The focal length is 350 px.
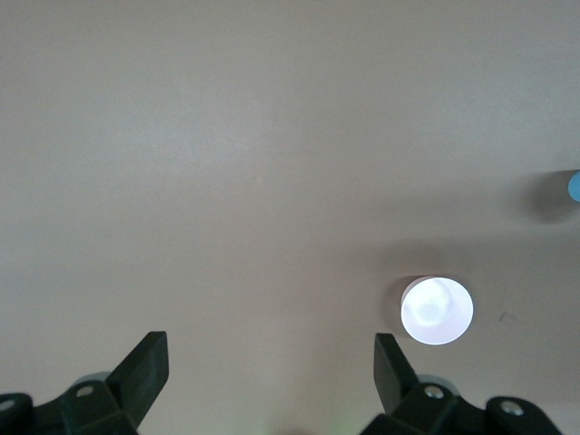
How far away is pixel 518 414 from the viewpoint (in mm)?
92

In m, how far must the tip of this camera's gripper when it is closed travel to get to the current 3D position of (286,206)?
0.45

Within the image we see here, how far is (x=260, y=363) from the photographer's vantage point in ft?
2.14

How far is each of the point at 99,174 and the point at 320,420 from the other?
0.61 meters

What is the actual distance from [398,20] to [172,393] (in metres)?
0.77

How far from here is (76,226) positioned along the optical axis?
24.71 inches

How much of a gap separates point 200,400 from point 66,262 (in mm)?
360

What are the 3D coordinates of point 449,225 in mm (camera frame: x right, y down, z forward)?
(269, 6, 599)

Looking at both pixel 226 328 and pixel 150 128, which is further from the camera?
pixel 226 328

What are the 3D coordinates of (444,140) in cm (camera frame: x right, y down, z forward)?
(25.0, -13.3, 57.7)

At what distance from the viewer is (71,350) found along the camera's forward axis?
0.67 meters

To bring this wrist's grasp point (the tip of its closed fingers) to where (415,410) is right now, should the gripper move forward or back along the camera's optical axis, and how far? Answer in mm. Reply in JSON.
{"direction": "back", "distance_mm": 68}

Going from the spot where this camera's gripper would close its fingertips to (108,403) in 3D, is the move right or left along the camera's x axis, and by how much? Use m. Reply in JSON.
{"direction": "left", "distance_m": 0.042}

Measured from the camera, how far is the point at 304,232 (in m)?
0.61

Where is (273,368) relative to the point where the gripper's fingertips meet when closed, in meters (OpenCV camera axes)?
(-0.026, 0.212, 0.489)

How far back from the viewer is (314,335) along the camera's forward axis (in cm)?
64.1

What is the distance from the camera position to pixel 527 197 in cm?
58.5

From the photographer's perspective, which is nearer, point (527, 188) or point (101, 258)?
point (527, 188)

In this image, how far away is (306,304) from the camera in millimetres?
632

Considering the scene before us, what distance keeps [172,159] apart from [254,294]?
0.28 m

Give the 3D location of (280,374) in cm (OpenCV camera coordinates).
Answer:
(-2.3, 28.7, 65.5)

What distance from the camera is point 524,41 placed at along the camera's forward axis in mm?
548

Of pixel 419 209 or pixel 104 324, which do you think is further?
pixel 104 324

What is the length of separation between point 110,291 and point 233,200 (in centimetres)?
28.9

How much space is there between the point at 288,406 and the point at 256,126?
0.52m
